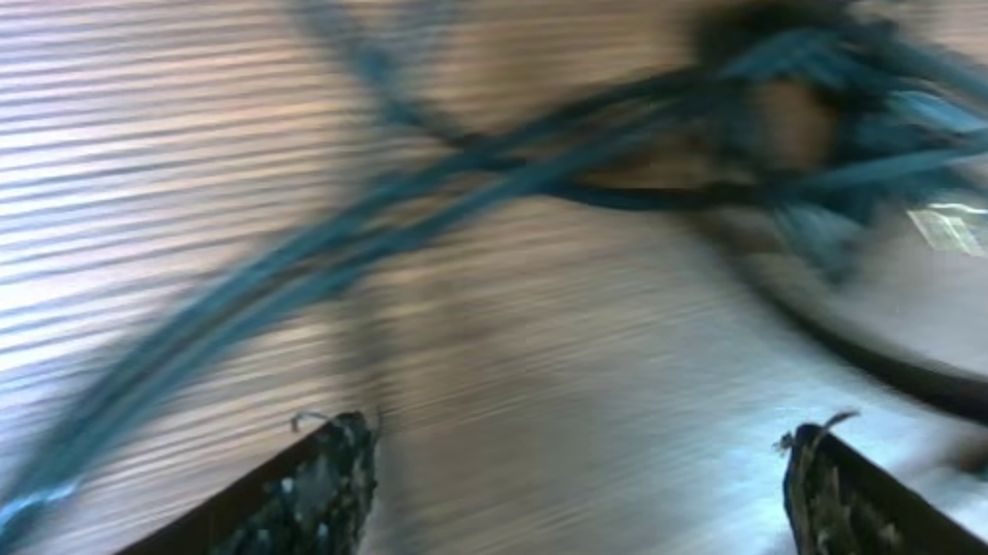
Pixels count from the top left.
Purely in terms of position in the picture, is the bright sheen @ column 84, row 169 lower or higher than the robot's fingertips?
Higher.
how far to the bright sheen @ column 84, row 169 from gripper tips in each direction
8.9 cm to the left, 3.3 cm up and 3.3 cm forward.
